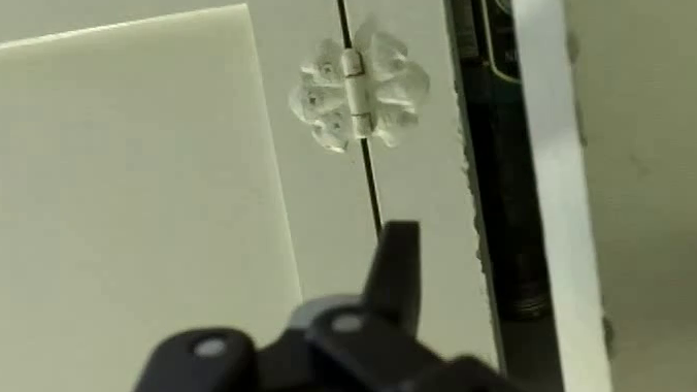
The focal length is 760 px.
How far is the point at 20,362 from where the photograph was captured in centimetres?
43.5

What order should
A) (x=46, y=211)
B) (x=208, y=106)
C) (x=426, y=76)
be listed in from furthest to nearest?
(x=46, y=211), (x=208, y=106), (x=426, y=76)

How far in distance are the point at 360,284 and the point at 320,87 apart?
0.095m

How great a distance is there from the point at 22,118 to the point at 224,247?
11.9 centimetres

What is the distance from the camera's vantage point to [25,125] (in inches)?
15.93

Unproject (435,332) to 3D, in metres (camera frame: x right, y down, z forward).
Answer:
(0.042, 0.065, 0.360)

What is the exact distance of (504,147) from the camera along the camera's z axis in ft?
1.304

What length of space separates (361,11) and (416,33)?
0.087 feet

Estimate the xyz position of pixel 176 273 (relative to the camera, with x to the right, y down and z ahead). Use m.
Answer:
(-0.083, 0.038, 0.397)

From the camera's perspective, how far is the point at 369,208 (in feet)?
1.170

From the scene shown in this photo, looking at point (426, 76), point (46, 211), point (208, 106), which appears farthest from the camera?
point (46, 211)

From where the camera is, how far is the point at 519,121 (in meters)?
0.391

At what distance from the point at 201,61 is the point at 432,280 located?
150mm

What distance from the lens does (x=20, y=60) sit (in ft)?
1.305

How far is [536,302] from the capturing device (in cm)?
41.4

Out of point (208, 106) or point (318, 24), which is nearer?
point (318, 24)

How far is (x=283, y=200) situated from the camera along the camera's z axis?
371 mm

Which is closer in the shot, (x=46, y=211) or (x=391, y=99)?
(x=391, y=99)

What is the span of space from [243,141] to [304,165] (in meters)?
0.033

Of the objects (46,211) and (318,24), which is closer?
(318,24)

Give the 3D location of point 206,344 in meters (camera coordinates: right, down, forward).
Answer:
(-0.019, 0.021, 0.112)

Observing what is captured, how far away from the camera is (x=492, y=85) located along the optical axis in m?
0.389

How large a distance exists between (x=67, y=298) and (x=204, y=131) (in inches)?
4.63
